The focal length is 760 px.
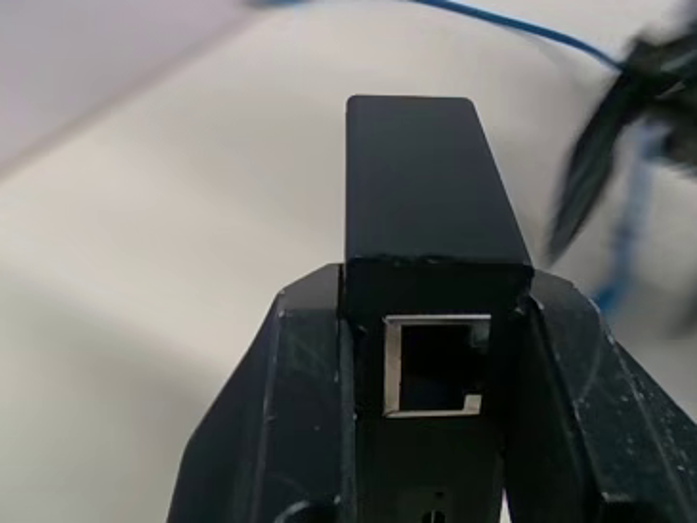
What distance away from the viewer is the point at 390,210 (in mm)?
85

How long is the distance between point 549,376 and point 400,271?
0.018 meters

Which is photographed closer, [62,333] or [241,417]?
[241,417]

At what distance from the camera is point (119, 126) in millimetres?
296

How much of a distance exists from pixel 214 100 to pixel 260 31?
0.074 meters

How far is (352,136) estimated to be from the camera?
104 millimetres

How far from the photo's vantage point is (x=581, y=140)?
25.8 centimetres

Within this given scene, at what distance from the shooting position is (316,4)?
1.374ft

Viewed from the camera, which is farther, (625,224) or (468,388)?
(625,224)

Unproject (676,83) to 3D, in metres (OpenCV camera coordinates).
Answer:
(0.106, -0.058, 0.241)

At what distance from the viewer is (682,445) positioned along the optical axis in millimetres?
65

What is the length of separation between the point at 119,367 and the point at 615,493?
0.562ft

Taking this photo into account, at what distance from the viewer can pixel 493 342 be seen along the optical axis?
0.080 metres

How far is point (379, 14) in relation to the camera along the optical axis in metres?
0.428

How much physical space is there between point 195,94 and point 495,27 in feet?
0.686

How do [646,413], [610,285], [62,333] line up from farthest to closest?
[610,285] → [62,333] → [646,413]

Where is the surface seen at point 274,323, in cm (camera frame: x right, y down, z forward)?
(-0.8, 0.7, 8.1)

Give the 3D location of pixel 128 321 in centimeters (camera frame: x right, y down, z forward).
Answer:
(-6.4, 1.8, 22.2)

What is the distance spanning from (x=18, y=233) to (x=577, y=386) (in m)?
0.215

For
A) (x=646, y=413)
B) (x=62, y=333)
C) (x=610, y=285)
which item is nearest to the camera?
(x=646, y=413)

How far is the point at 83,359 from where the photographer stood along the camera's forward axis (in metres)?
0.209

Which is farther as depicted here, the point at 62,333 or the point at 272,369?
the point at 62,333
